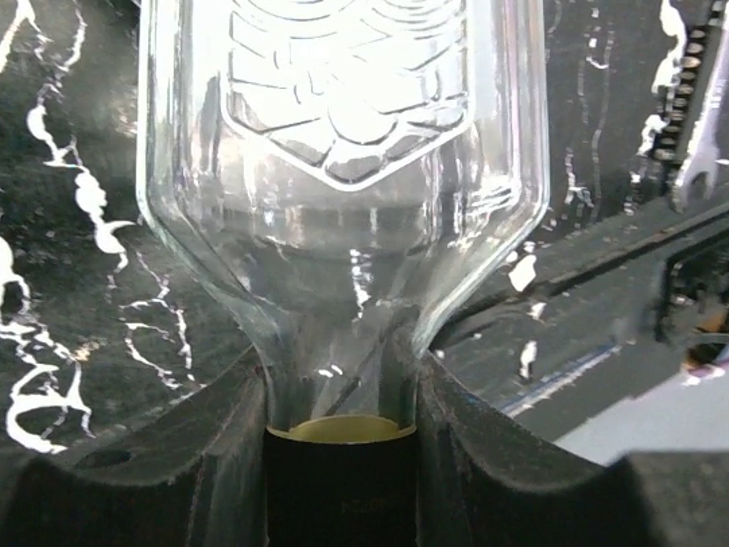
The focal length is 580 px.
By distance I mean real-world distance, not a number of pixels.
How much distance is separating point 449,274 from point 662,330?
0.380 metres

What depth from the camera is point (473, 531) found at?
6.5cm

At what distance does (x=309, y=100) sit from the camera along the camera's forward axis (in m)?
0.114

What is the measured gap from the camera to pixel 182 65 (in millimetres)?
117

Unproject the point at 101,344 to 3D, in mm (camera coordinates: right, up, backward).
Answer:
(-95, -26, -208)

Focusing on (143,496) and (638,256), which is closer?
(143,496)

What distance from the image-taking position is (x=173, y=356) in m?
0.225

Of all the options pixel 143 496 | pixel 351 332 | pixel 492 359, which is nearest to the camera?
pixel 143 496

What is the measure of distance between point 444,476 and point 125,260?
0.155m

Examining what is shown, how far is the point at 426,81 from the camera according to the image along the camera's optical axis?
11.7 centimetres

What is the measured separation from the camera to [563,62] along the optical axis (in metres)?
0.285

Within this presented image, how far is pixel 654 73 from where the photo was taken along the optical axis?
0.325 meters

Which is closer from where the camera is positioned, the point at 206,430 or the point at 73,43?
the point at 206,430

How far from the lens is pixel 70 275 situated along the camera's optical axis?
19.3 centimetres

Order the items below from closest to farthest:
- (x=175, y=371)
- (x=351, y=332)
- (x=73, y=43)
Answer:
(x=351, y=332)
(x=73, y=43)
(x=175, y=371)

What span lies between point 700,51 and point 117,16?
31.8 cm

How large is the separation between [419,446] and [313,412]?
0.070 ft

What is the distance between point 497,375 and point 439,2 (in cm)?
26.7

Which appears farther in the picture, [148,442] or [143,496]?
[148,442]

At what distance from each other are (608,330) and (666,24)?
0.632 feet

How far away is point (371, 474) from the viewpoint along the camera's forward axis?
0.340 feet

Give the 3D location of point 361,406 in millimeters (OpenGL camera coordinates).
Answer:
(-1, -25, -109)

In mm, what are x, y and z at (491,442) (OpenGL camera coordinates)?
(17, -23, -80)
